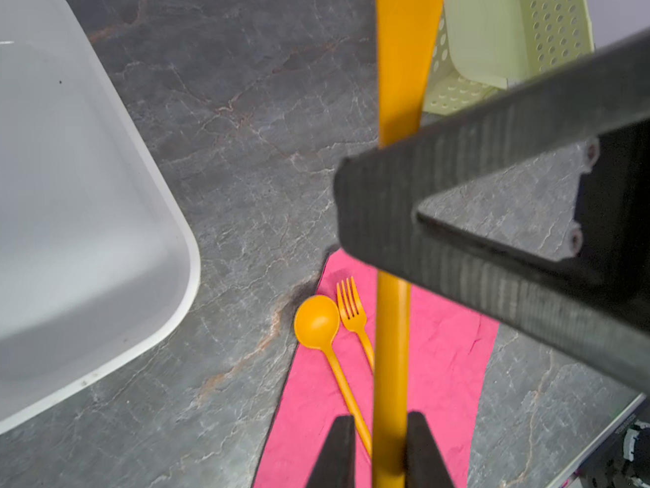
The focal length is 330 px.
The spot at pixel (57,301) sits 26 centimetres from the camera.
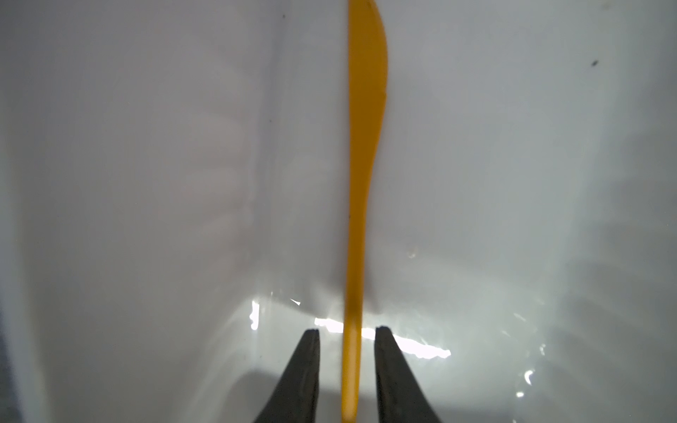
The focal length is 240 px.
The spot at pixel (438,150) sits 9 centimetres from the camera.
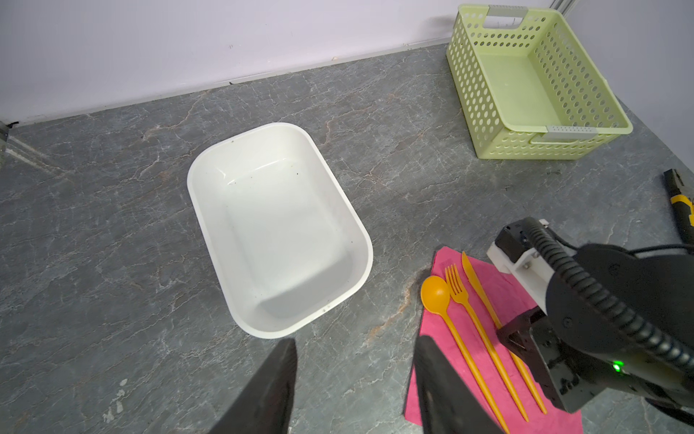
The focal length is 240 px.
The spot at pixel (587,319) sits 14 centimetres from the camera.
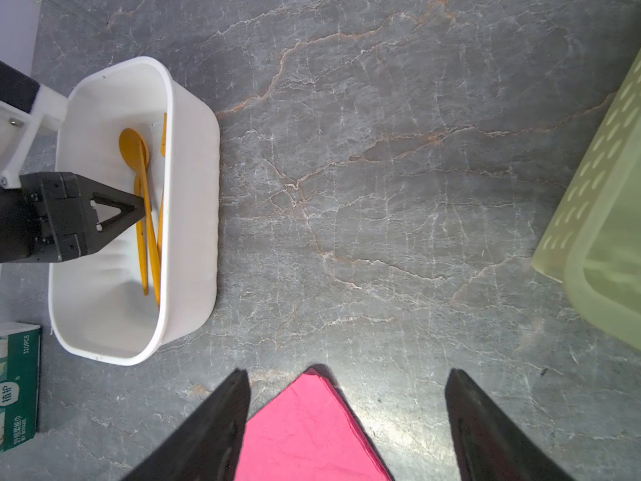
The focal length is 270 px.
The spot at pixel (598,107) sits 15 centimetres from the camera.
